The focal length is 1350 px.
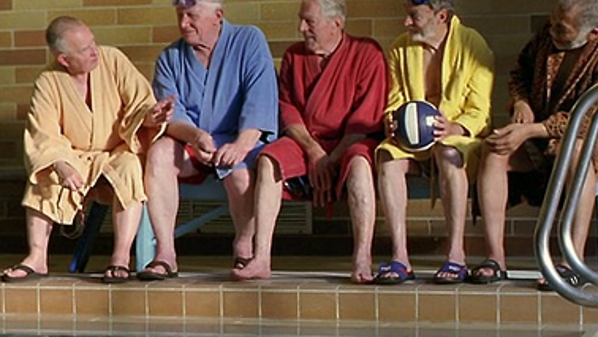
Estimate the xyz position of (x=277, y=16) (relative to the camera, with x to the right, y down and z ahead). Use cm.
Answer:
(-11, -80, 717)

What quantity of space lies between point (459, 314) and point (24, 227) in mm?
3331

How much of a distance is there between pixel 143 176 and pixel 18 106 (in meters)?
2.35

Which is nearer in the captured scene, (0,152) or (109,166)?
(109,166)

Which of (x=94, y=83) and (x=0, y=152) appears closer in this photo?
(x=94, y=83)

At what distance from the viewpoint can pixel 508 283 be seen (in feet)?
16.5

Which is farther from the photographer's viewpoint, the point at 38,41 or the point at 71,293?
the point at 38,41

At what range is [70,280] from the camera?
5.50 m

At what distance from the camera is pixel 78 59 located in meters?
5.56

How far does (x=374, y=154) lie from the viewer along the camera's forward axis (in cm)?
527

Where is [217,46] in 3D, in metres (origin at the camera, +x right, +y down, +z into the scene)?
(-0.34, -0.51, 5.68)

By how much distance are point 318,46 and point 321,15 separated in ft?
0.44

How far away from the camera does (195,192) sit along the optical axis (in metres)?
5.63

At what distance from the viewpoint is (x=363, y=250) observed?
17.1 feet

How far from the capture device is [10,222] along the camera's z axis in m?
7.55

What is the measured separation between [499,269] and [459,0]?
7.15ft

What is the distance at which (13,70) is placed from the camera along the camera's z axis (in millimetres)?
7634

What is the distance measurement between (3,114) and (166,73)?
2264mm

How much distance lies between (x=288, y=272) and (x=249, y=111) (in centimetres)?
78

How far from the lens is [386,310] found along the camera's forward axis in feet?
16.5

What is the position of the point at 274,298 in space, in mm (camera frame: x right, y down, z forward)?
(-94, 497, 5174)
